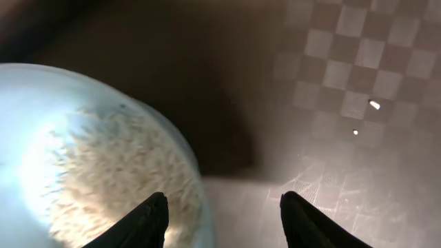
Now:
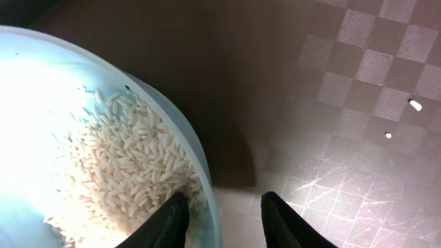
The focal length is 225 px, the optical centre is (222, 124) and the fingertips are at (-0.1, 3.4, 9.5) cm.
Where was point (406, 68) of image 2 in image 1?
[364, 74]
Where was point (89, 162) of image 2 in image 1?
[92, 175]
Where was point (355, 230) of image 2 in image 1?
[337, 218]
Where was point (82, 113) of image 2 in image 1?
[84, 131]
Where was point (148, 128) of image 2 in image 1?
[145, 142]
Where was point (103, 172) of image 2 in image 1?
[105, 184]
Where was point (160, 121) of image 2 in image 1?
[155, 136]
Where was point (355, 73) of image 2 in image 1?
[321, 80]
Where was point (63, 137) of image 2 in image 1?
[63, 154]
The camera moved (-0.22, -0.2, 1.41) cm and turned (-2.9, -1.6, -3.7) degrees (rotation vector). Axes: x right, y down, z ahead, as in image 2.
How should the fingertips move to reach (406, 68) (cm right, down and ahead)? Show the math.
In image 1: (364, 74)
Lens distortion: small
With the camera's turn undone = (364, 74) rotated by (2.9, 1.6, 3.7) degrees = (378, 71)
Disparity in x = 378 - 406 = -28 px
Pixels from centre = 378 - 222 = 156 px
Depth = (focal length * move right - pixels from centre * move ahead) / disparity = (225 * (-0.22) - 156 * 1.41) / (-28) = (-49.5 - 219.96) / (-28) = -269.46 / (-28) = 9.6 cm
Right of the camera = (x - centre x) * depth / focal length = (406 - 222) * 9.6 / 225 = 7.9 cm
Down from the camera = (y - centre y) * depth / focal length = (68 - 124) * 9.6 / 225 = -2.4 cm
Offset = (right, down, depth) - fingertips = (7.9, -2.4, 9.6) - (-0.1, 3.4, 9.5) = (8.0, -5.8, 0.1) cm
If I closed now, would that point be between the fingertips? no
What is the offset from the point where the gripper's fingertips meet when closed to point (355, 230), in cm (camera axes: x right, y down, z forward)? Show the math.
In image 1: (337, 218)
Lens distortion: small, but the shift is too small to rely on once the turn is undone
Depth: about 10.8 cm
Right of the camera: about 6.5 cm
Down from the camera: about 5.2 cm
Offset = (right, down, depth) - fingertips = (6.5, 5.2, 10.8) - (-0.1, 3.4, 9.5) = (6.6, 1.8, 1.3) cm
If I closed now, would that point be between the fingertips? no
